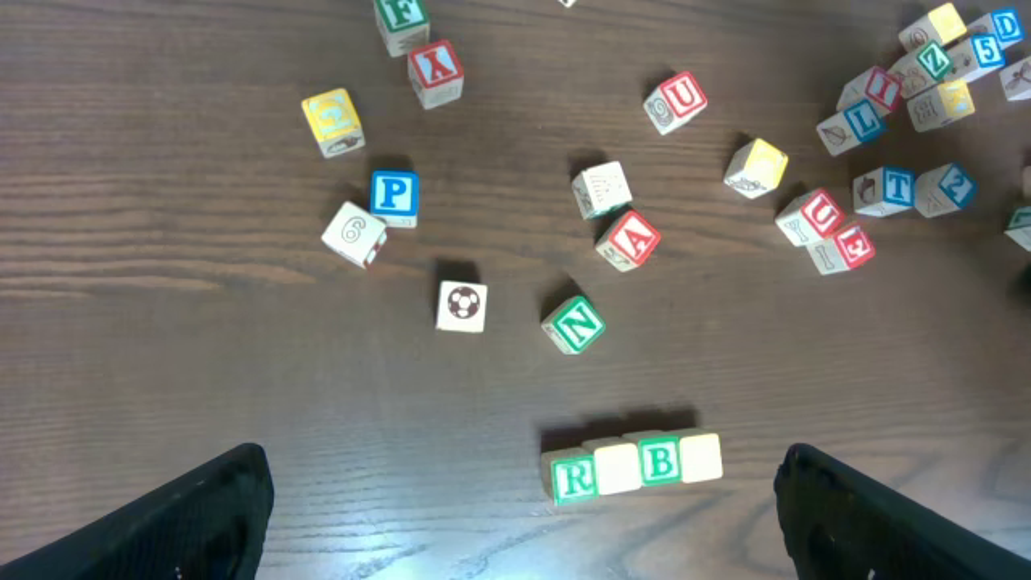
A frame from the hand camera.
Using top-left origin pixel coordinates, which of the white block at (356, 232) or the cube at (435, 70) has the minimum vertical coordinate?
The cube
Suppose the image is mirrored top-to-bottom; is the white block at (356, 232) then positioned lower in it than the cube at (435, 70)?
No
